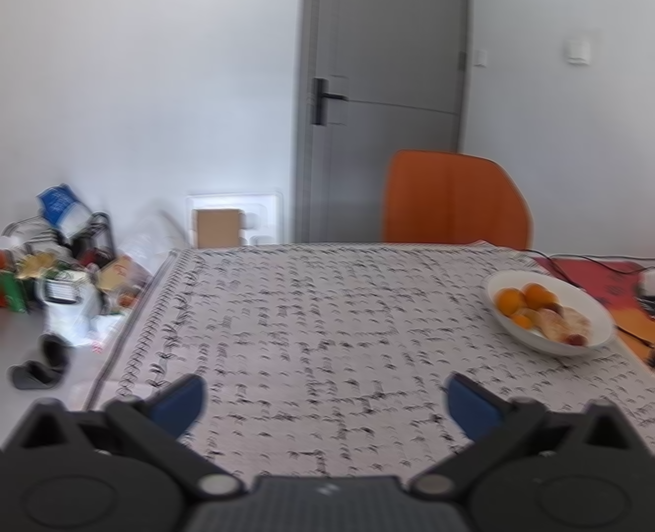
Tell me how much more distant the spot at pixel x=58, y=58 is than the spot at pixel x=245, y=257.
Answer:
Approximately 69.7 cm
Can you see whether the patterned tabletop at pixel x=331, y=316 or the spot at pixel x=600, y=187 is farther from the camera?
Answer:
The spot at pixel x=600, y=187
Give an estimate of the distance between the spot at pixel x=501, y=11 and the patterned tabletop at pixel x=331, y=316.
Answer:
Approximately 173.6 cm
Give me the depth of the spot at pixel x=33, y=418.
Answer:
Approximately 6.4 cm
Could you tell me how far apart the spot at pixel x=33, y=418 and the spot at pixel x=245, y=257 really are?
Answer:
Approximately 55.9 cm
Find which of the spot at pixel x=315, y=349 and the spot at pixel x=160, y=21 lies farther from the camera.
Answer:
The spot at pixel x=160, y=21
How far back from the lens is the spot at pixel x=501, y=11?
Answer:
Approximately 129.0 cm
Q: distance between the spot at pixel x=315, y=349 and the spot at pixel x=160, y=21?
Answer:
Approximately 182.3 cm
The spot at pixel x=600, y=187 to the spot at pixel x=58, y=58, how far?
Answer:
Approximately 247.6 cm
